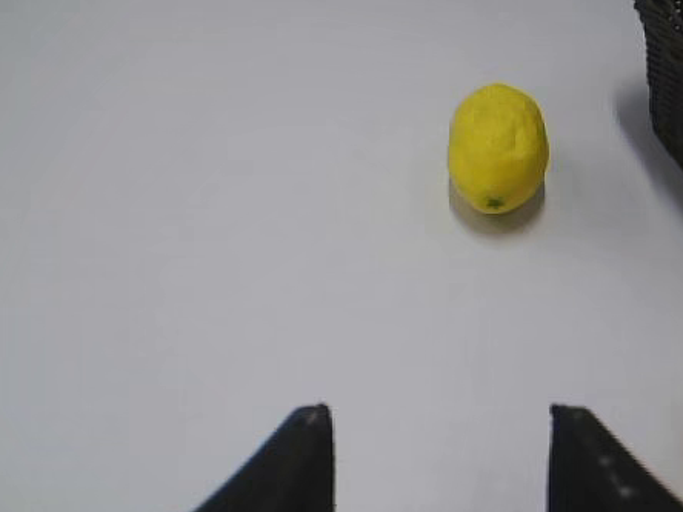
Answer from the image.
Measured against the claw, the lemon located at [497, 137] lies right.
The fingertips would draw even with the lemon located at [497, 137] after a forward move of 29.9 cm.
